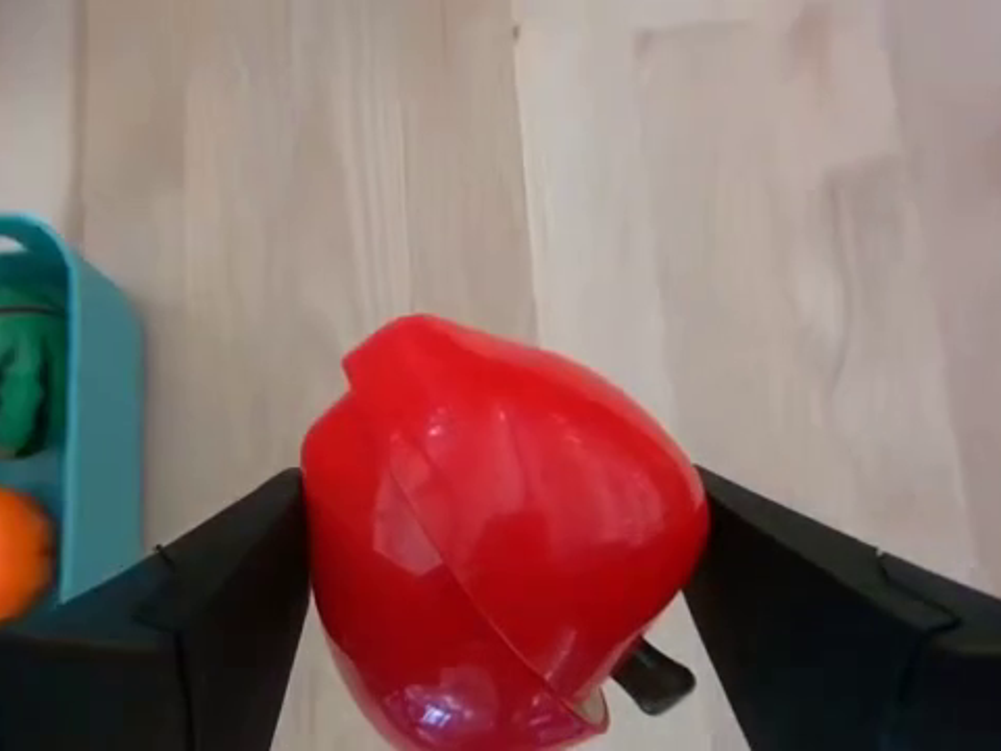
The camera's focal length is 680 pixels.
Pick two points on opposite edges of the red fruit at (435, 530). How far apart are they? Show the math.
Physical size ≈ 4.6 cm
Edges: (303, 468), (644, 629)
Size in the image = √((644 - 303)² + (629 - 468)²) = 377 px
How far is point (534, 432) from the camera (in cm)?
7.8
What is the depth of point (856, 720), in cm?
6.5
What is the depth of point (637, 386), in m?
0.246
